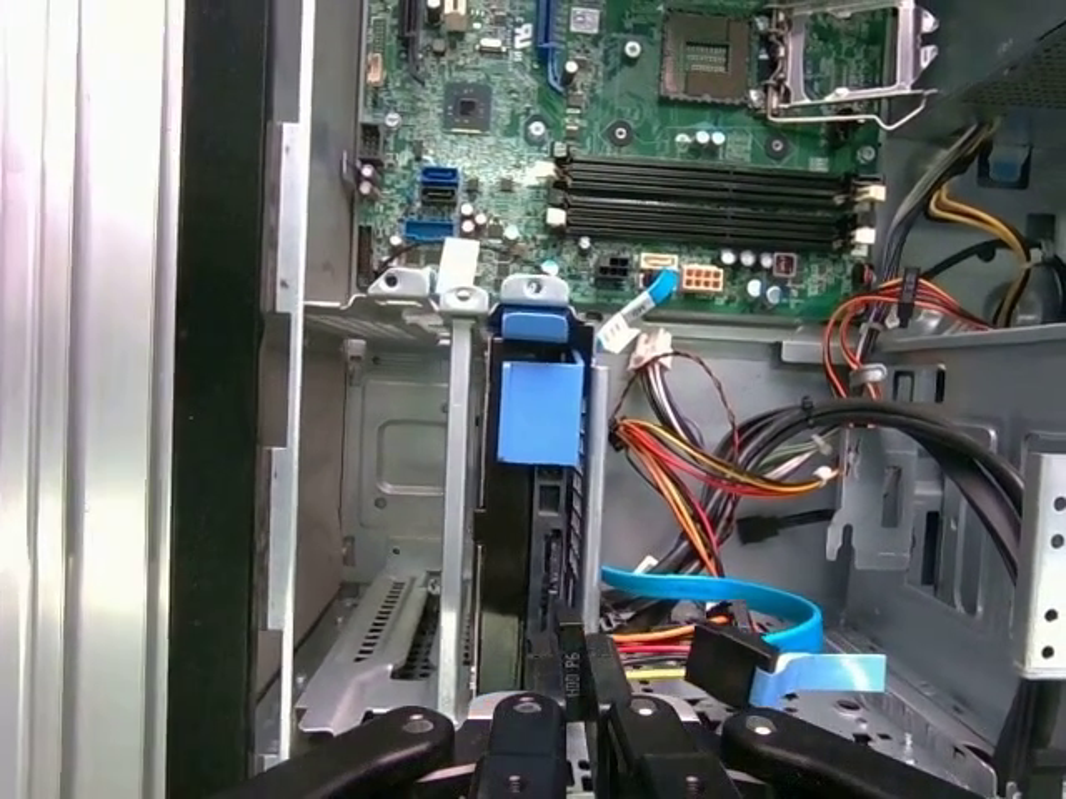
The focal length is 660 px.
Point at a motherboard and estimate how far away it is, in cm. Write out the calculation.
Position in the image: (590, 137)
Opposite edges: (359, 152), (877, 161)
Apparent size = sqrt((877 - 359)**2 + (161 - 152)**2) = 518 px
Real size ~ 24.2 cm
Distance = focal length * real size / apparent size = 660 * 24.2 / 518 = 30.8 cm
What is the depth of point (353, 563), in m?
0.320
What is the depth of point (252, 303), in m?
0.149
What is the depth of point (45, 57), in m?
0.308
